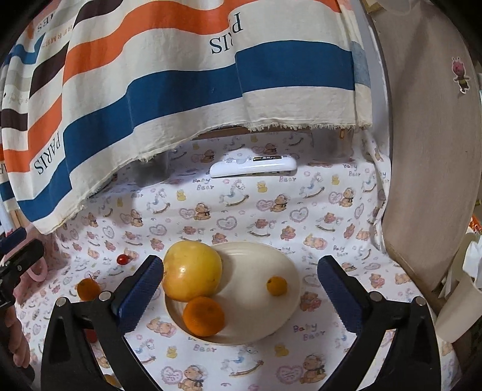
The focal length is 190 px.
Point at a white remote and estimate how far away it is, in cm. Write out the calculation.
Position in the image: (253, 165)
Edge pixels: (209, 169), (296, 162)
Size in pixels = sqrt((296 - 209)**2 + (169 - 162)**2) = 87 px
Real size ~ 13.8 cm
Distance from the camera = focal length * real size / size in pixels = 190 * 13.8 / 87 = 30.1 cm
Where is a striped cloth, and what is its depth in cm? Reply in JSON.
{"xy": [150, 75], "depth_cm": 17.5}
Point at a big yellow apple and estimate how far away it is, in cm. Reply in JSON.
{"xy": [192, 270], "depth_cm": 20.4}
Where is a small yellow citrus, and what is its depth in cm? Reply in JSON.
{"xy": [276, 285], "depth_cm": 22.8}
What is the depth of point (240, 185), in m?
0.29
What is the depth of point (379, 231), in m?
0.32
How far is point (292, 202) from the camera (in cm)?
30.9
